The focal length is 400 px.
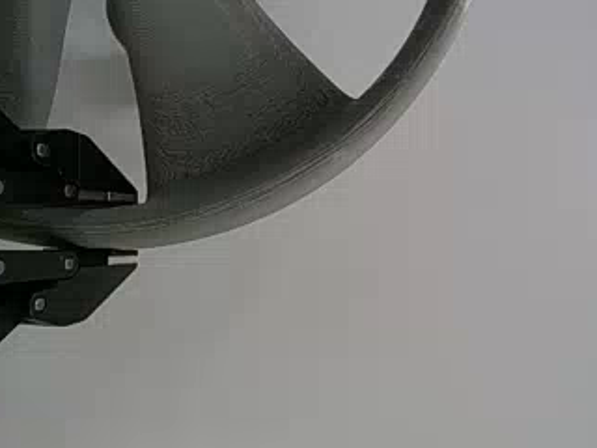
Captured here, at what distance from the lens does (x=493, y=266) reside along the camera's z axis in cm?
30.3

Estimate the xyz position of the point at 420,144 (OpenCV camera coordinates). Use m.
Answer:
(0.095, -0.061, 0.313)

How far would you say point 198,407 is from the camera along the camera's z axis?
27.8 centimetres

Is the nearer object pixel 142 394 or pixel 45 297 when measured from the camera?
pixel 45 297

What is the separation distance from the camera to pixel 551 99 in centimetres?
32.4

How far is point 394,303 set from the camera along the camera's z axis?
0.295 metres

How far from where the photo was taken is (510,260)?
304 millimetres

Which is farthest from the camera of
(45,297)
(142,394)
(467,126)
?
(467,126)

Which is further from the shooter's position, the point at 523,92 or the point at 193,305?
the point at 523,92

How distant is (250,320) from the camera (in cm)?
28.8

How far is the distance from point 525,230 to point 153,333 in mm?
287

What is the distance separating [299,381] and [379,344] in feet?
0.208

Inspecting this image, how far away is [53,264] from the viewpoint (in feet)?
0.365

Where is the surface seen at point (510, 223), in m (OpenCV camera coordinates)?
(0.163, -0.001, 0.308)

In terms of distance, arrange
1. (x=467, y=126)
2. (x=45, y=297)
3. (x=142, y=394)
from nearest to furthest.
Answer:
(x=45, y=297), (x=142, y=394), (x=467, y=126)

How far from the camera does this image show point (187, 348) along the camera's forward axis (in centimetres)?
28.3

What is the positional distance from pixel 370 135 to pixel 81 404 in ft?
0.895

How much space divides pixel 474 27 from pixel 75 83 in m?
0.319

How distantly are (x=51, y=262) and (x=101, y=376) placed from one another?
0.204m

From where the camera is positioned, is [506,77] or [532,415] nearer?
[532,415]

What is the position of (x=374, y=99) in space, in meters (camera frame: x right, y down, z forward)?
(0.024, -0.040, 0.128)

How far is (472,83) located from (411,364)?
0.738 ft

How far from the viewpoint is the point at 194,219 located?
12.4 centimetres
